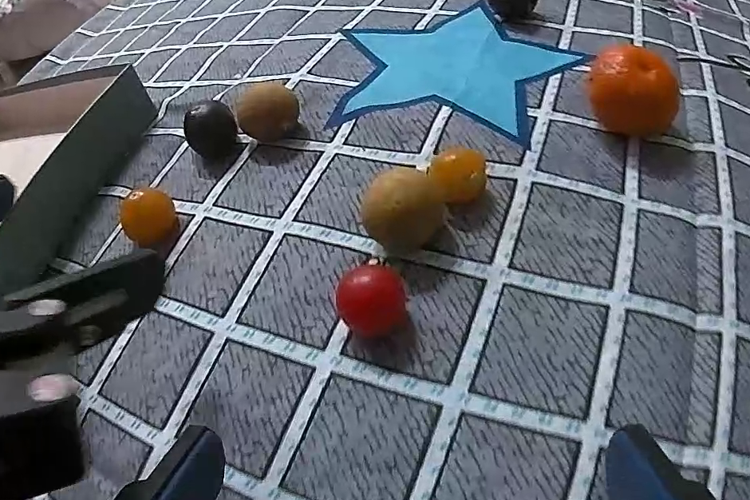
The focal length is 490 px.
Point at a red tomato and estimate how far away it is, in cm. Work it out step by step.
Pixel: (371, 300)
Opposite edges: (355, 267), (389, 335)
Apparent span = √((389 - 355)² + (335 - 267)²) = 76 px
Physical span ≈ 2.1 cm
Depth = focal length × physical span / apparent span = 490 × 2.1 / 76 = 13.5 cm
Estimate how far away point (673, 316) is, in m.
0.136
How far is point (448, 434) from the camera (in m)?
0.128
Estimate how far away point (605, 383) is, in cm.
12.9
